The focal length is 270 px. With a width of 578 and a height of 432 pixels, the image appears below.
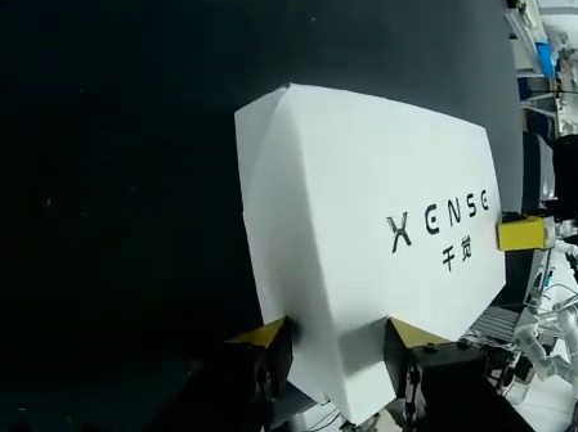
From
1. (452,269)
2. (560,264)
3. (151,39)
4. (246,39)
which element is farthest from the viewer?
(560,264)

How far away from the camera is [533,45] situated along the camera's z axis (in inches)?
32.70

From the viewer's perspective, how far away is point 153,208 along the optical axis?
0.335 feet

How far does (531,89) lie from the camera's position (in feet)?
7.633

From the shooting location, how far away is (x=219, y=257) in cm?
12.0

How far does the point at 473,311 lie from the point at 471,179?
100 mm

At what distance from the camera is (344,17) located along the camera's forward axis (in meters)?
0.138

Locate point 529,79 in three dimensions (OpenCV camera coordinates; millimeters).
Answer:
(3209, -2031, 2281)

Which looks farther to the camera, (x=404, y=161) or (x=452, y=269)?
(x=452, y=269)

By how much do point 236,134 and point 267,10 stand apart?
7.1cm

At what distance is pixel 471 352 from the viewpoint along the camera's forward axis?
64mm

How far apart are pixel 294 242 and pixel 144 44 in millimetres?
107

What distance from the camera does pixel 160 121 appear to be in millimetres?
99

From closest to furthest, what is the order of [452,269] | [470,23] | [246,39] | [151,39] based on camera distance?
[151,39]
[246,39]
[452,269]
[470,23]

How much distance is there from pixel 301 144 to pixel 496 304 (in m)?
1.282

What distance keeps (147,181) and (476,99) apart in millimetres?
350

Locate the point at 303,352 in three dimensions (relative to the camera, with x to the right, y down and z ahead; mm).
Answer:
(4, 60, 109)

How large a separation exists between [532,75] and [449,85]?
2231 millimetres

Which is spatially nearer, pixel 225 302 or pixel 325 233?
pixel 325 233

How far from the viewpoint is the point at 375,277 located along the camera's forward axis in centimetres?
10.3

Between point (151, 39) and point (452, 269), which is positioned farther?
point (452, 269)

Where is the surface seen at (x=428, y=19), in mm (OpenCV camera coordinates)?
(123, -196, 186)

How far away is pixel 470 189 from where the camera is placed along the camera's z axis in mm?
154
